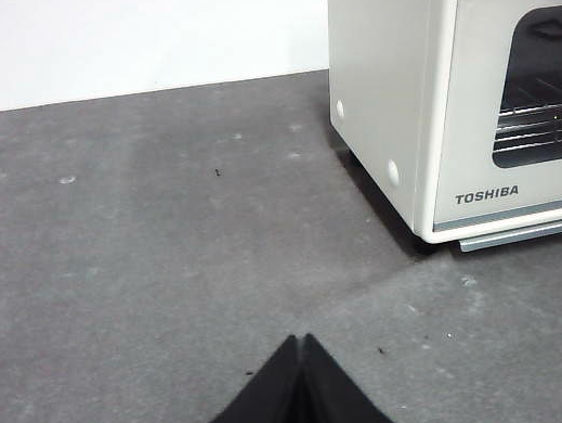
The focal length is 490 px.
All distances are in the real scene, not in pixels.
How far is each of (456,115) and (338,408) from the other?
0.702 feet

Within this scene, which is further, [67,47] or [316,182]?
[67,47]

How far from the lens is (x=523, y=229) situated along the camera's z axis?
31.5 centimetres

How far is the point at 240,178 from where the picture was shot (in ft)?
1.496

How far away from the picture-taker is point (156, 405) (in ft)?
0.829

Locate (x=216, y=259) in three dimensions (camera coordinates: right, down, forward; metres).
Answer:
(-0.046, 0.035, 0.353)

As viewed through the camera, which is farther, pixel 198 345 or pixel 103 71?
pixel 103 71

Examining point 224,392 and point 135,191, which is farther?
point 135,191

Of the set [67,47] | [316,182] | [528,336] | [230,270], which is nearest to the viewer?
[528,336]

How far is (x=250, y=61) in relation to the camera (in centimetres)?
69.1

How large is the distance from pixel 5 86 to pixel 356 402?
2.308ft

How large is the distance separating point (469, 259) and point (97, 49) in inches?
21.20

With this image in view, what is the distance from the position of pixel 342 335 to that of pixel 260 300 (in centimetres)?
6.0

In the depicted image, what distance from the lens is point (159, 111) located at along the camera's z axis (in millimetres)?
625

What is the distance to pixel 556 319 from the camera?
0.909ft

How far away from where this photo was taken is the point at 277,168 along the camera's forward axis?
0.467m

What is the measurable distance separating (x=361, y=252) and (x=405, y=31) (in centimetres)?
14.7

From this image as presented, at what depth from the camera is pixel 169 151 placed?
1.701ft

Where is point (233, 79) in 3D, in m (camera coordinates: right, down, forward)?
(-0.066, -0.184, 0.700)

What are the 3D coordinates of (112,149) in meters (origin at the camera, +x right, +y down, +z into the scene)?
(-0.179, -0.066, 0.536)

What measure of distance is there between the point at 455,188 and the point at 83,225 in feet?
0.952

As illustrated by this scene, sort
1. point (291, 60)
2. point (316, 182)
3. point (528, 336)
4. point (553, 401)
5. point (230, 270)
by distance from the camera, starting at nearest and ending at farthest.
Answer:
1. point (553, 401)
2. point (528, 336)
3. point (230, 270)
4. point (316, 182)
5. point (291, 60)

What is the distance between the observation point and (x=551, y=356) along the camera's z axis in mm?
255
